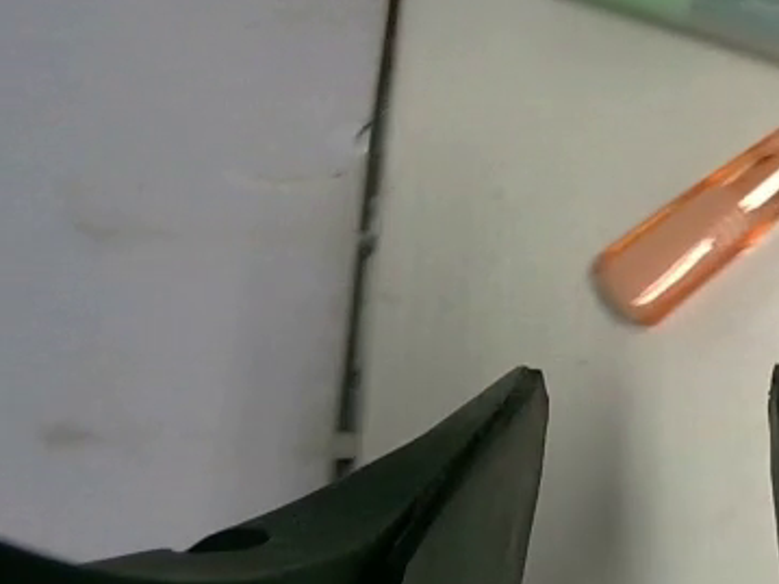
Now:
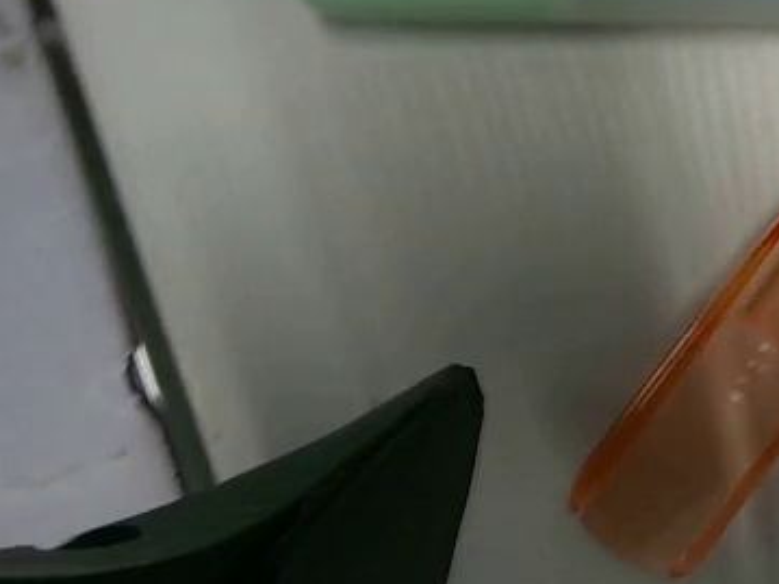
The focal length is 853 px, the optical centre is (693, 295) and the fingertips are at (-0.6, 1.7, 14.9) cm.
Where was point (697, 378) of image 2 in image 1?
[691, 211]
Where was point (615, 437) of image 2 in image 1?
[634, 234]
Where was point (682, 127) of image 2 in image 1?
[718, 89]
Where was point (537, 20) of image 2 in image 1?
[664, 19]
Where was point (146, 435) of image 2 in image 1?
[356, 169]
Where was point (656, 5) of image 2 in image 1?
[725, 27]
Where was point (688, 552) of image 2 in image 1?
[656, 310]
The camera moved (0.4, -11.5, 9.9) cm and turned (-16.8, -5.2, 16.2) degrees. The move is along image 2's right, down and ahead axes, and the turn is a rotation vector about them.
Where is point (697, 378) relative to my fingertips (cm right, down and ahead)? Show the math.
In image 1: (691, 211)
Lens distortion: small
Corrected for the turn = (691, 211) rotated by (16.8, 5.2, -16.2) degrees = (708, -61)
Parallax in y = -61 - 378 = -439 px
Pixels from centre = -61 - 295 = -356 px
Depth = (focal length * move down - pixels from centre * move ahead) / parallax = (853 * (-11.5) - (-356) * 9.9) / (-439) = (-9809.5 - (-3524.4)) / (-439) = -6285.1 / (-439) = 14.3 cm
Right of the camera = (x - centre x) * depth / focal length = (697 - 693) * 14.3 / 853 = 0.1 cm
Down from the camera = (y - centre y) * depth / focal length = (378 - 295) * 14.3 / 853 = 1.4 cm
Offset = (right, down, depth) - fingertips = (0.1, 1.4, 14.3) - (-0.6, 1.7, 14.9) = (0.7, -0.3, -0.6) cm
Between the fingers? yes
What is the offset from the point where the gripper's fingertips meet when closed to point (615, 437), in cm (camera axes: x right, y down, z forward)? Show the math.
In image 1: (634, 234)
Lens distortion: small
Corrected for the turn = (634, 234) rotated by (16.8, 5.2, -16.2) degrees = (657, -17)
Parallax in y = -17 - 437 = -454 px
Pixels from centre = -17 - 295 = -312 px
Depth = (focal length * move down - pixels from centre * move ahead) / parallax = (853 * (-11.5) - (-312) * 9.9) / (-454) = (-9809.5 - (-3088.8)) / (-454) = -6720.7 / (-454) = 14.8 cm
Right of the camera = (x - centre x) * depth / focal length = (615 - 693) * 14.8 / 853 = -1.4 cm
Down from the camera = (y - centre y) * depth / focal length = (437 - 295) * 14.8 / 853 = 2.5 cm
Offset = (right, down, depth) - fingertips = (-1.4, 2.5, 14.8) - (-0.6, 1.7, 14.9) = (-0.8, 0.8, -0.1) cm
Between the fingers? yes
